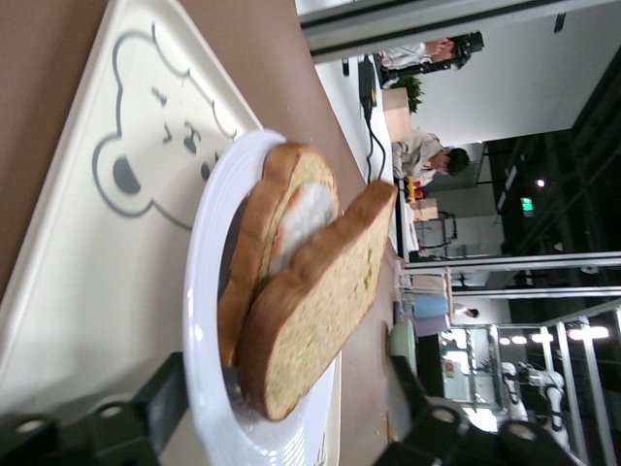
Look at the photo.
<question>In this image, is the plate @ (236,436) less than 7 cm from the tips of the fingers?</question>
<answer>yes</answer>
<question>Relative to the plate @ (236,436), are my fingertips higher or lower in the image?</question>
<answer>higher</answer>
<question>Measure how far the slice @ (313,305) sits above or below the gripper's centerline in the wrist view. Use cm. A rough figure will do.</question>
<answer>2 cm up</answer>
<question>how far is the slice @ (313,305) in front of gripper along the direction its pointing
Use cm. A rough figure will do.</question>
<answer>4 cm</answer>
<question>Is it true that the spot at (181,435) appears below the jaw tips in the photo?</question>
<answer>yes</answer>
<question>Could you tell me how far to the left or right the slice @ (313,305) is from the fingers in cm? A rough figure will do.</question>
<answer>1 cm to the right</answer>
